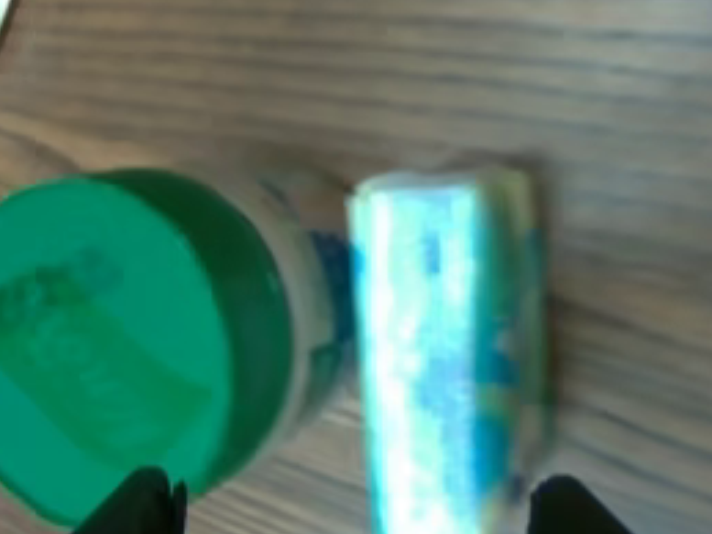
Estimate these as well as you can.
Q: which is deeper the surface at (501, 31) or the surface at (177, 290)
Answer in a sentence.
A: I think the surface at (501, 31).
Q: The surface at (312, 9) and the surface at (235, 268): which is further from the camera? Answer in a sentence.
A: That's the surface at (312, 9).
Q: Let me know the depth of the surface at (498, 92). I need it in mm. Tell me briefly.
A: Approximately 212 mm.
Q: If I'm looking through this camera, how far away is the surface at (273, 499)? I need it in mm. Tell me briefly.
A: Roughly 251 mm from the viewpoint.
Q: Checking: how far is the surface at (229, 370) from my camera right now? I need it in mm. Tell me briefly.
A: 155 mm, roughly.
